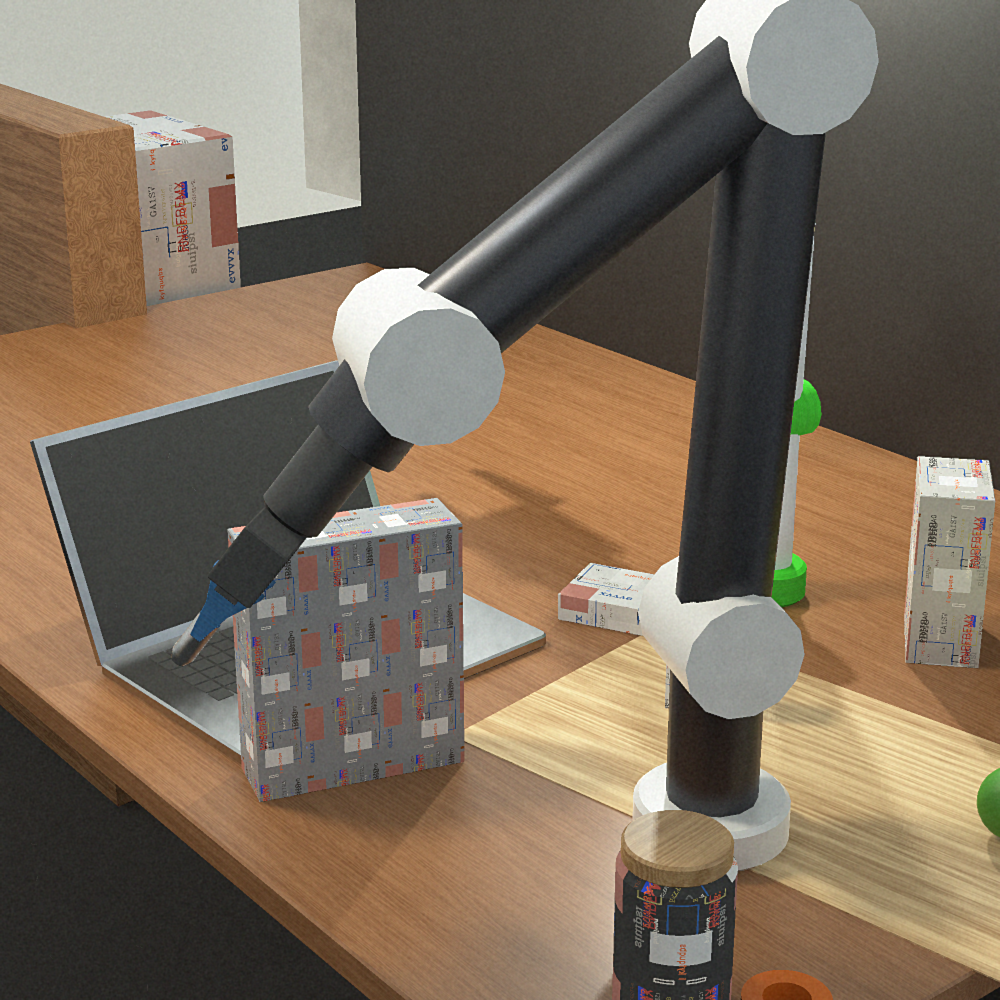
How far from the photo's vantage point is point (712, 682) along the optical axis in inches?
53.66

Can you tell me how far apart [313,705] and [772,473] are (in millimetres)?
414

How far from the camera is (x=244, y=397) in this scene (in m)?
1.838

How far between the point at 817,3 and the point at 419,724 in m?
0.653

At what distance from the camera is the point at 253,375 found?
2.498 m

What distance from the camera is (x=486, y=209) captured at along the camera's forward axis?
2738 mm

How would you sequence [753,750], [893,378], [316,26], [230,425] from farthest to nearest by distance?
[316,26]
[893,378]
[230,425]
[753,750]

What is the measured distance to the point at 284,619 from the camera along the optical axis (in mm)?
1467

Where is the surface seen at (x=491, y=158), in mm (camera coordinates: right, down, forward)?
(-12, -478, 2701)

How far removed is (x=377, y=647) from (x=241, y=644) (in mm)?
105

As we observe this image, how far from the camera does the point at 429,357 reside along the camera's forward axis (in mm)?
1195

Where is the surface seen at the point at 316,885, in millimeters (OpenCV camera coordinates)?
(-134, 281, 1409)

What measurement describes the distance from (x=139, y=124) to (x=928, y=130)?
1290 mm

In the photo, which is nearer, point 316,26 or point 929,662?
point 929,662

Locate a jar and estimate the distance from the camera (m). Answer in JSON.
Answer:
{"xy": [674, 908], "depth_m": 1.193}

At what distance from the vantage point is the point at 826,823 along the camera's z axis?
1.484m

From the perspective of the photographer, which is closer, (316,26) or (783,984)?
(783,984)

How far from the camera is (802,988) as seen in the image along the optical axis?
1265 mm
